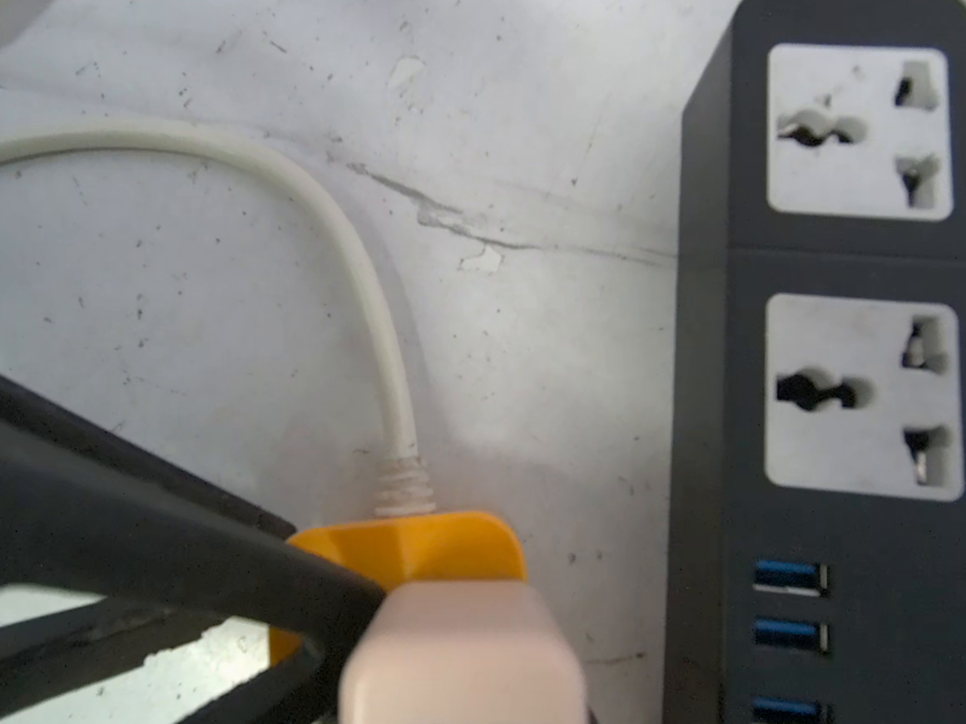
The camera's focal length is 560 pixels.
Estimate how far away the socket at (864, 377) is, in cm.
9.9
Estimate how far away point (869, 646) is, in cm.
9.7
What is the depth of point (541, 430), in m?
0.137
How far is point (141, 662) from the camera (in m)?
0.110
